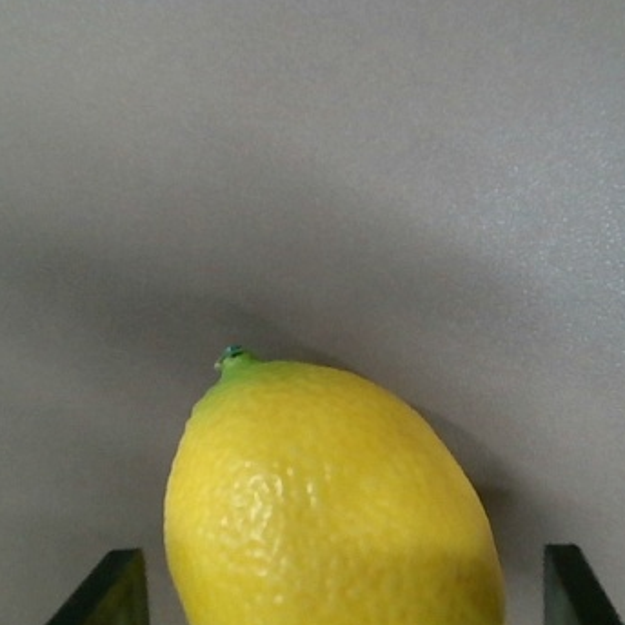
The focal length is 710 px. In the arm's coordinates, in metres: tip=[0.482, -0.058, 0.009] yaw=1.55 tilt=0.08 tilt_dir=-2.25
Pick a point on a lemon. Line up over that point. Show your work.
Lemon: pixel (335, 565)
Where the gripper would land: (347, 560)
Error right in the image ≈ 0.003 m
Error up in the image ≈ 0.016 m
Image right, in the arm's axes = (cos(yaw), sin(yaw)) = (cos(1.55), sin(1.55)) = (0.021, 1.000)
Image up, in the arm's axes = (-sin(yaw), cos(yaw)) = (-1.000, 0.021)
Move = error right · image right + error up · image up = 0.003 · (0.021, 1.000) + 0.016 · (-1.000, 0.021) = (-0.016, 0.003) m
Goal = tip + move = (0.482, -0.058) + (-0.016, 0.003) = (0.466, -0.055) m
Length of the move = √((-0.016)² + 0.003²) = 0.016 m
Lined up already (within 0.02 m)? 0.016 < 0.02, so yes
